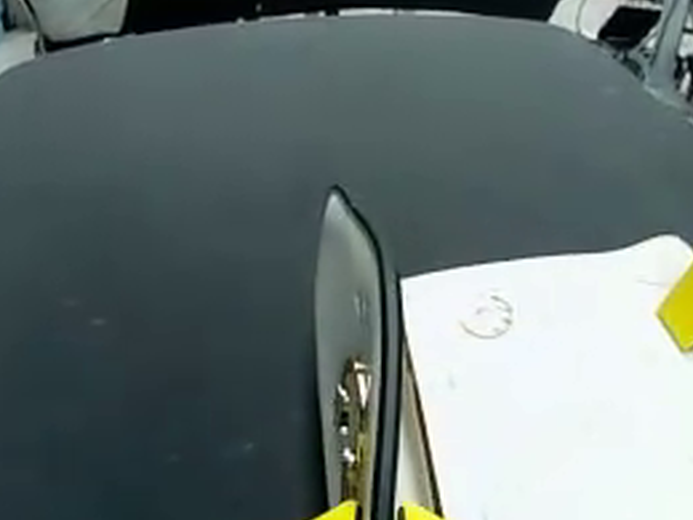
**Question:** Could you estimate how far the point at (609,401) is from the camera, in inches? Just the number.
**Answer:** 6

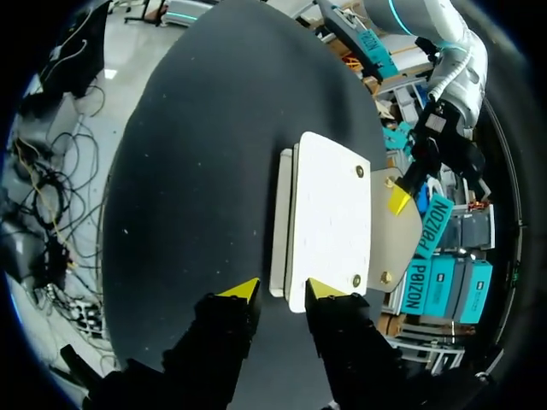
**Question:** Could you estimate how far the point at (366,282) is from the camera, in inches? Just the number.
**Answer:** 9

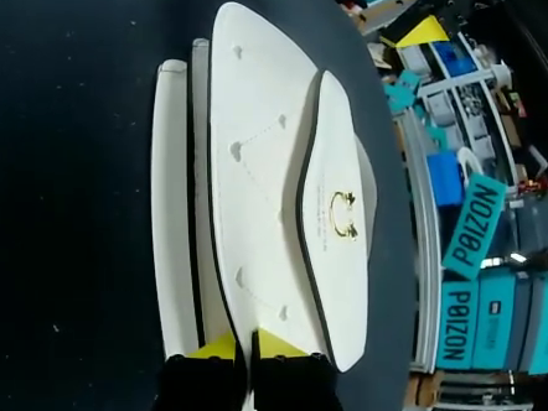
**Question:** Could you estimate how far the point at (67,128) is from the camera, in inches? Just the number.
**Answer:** 4

